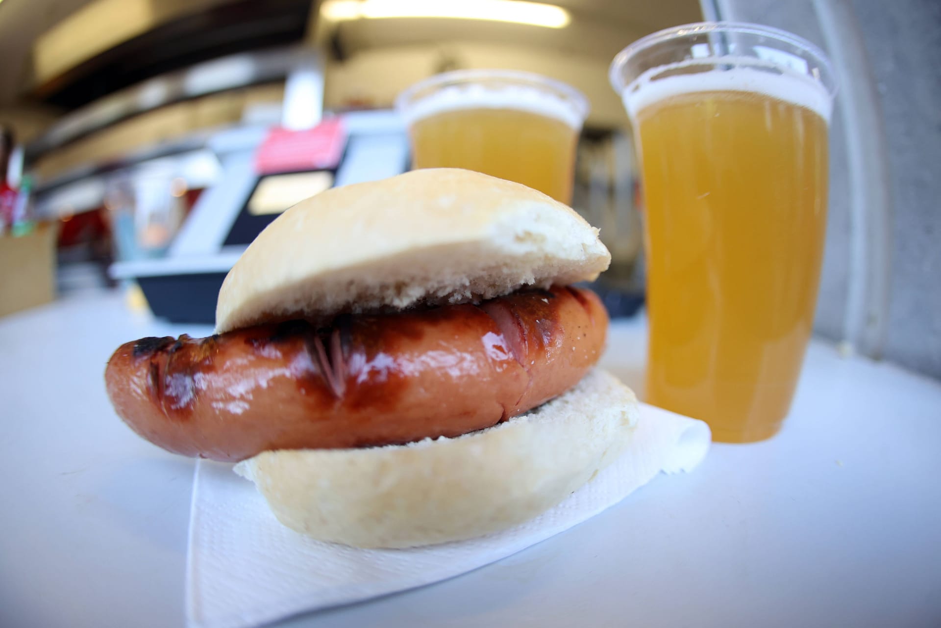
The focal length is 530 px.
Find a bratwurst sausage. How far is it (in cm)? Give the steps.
Position in the image: (357, 377)
Opposite edges: (116, 406), (601, 343)
Apparent size = sqrt((601 - 116)^2 + (406 - 343)^2) = 489 px
Real size: about 12.8 cm
Depth = focal length * real size / apparent size = 530 * 12.8 / 489 = 13.9 cm
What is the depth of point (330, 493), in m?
0.128
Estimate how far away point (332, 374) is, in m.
0.134
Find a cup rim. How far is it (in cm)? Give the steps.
Position in the image: (717, 29)
Opposite edges: (615, 56), (817, 46)
Apparent size = sqrt((817 - 615)^2 + (56 - 46)^2) = 202 px
Real size: about 6.6 cm
Depth = focal length * real size / apparent size = 530 * 6.6 / 202 = 17.3 cm
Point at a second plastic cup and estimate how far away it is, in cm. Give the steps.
Position in the image: (498, 126)
Opposite edges: (396, 105), (577, 141)
Apparent size = sqrt((577 - 396)^2 + (141 - 105)^2) = 185 px
Real size: about 9.4 cm
Depth = focal length * real size / apparent size = 530 * 9.4 / 185 = 26.9 cm
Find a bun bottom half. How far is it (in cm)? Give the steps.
Position in the image: (450, 473)
Opposite edges: (275, 512), (636, 422)
Apparent size = sqrt((636 - 275)^2 + (512 - 422)^2) = 372 px
Real size: about 9.2 cm
Depth = focal length * real size / apparent size = 530 * 9.2 / 372 = 13.1 cm
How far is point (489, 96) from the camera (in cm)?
26.2
